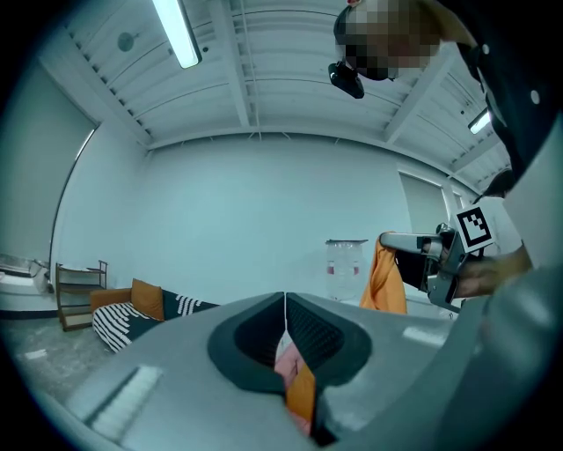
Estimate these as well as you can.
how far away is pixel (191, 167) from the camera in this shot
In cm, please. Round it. Approximately 145 centimeters.
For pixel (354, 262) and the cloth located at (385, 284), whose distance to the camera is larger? Pixel (354, 262).
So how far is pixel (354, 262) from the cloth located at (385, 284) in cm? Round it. Approximately 80 centimeters.
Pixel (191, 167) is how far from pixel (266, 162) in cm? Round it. Approximately 101 centimeters.
